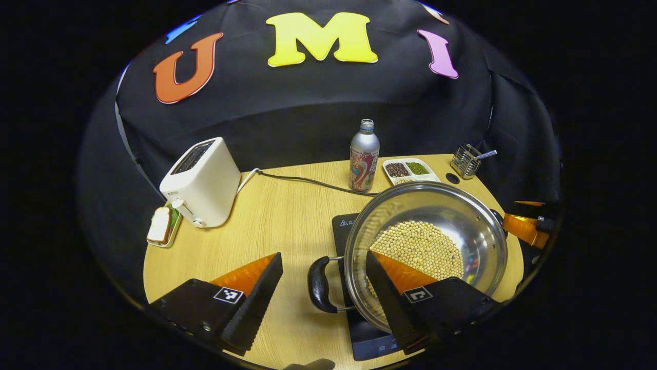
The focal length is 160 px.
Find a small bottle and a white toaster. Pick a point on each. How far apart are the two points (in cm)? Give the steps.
Small bottle: pixel (363, 157), depth ~ 31.8 cm
White toaster: pixel (199, 184), depth ~ 25.0 cm
Difference across the image ~ 32.8 cm
Depth difference = 31.8 - 25.0 = 6.8 cm
Total distance = sqrt(difference across the image**2 + depth difference**2) = sqrt(32.8**2 + 6.8**2) = 33.5 cm
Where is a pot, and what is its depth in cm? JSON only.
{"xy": [432, 202], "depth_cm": 22.1}
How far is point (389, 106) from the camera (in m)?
0.454
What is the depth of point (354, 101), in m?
0.433
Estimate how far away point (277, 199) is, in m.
0.390
